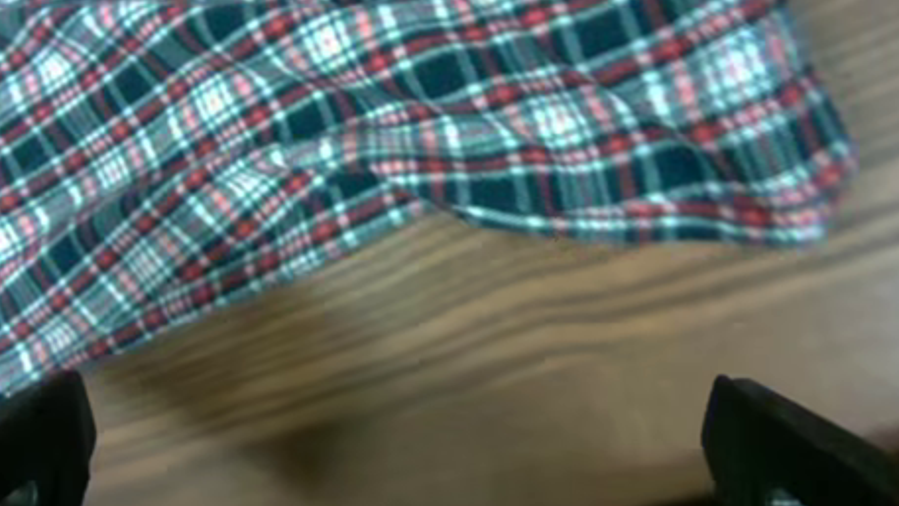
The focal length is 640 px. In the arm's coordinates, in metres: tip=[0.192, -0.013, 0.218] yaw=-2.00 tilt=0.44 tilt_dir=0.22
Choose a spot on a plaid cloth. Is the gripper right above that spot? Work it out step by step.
Plaid cloth: at (189, 44)
Spot straight below the gripper: (539, 209)
Error right in the picture ~ -0.180 m
Error up in the picture ~ 0.080 m
Picture right, in the arm's axes = (cos(yaw), sin(yaw)) = (cos(-2.00), sin(-2.00)) = (-0.416, -0.909)
Picture up, in the arm's axes = (-sin(yaw), cos(yaw)) = (0.909, -0.416)
Move = error right * picture right + error up * picture up = -0.180 * (-0.416, -0.909) + 0.080 * (0.909, -0.416) = (0.148, 0.130) m
Target = tip + move = (0.192, -0.013) + (0.148, 0.130) = (0.340, 0.117) m
Length of the move = sqrt(0.148**2 + 0.130**2) = 0.197 m
Lined up (within 0.02 m)? 0.197 >= 0.02, so no
